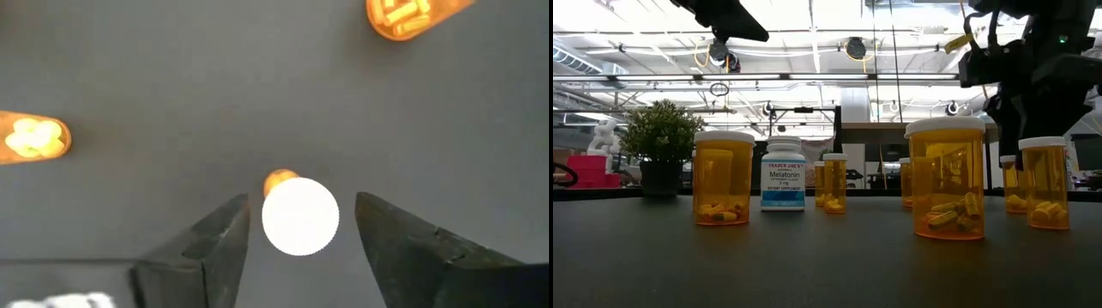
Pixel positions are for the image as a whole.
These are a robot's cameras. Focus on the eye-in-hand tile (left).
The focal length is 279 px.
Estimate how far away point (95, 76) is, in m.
0.145
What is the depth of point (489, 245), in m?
0.165
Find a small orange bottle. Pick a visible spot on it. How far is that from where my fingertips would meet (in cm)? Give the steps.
Where the fingertips would meet: at (303, 202), depth ≈ 10.9 cm
Small orange bottle: at (300, 225), depth ≈ 9.2 cm
Forward = object depth − fingertip depth = 9.2 − 10.9 = -1.7 cm
Right of the fingertips ≈ -0.2 cm
Down from the fingertips ≈ 0.5 cm
Total distance = √(forward² + right² + down²) = √((-1.7)² + (-0.2)² + 0.5²) = 1.8 cm
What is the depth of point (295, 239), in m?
0.092
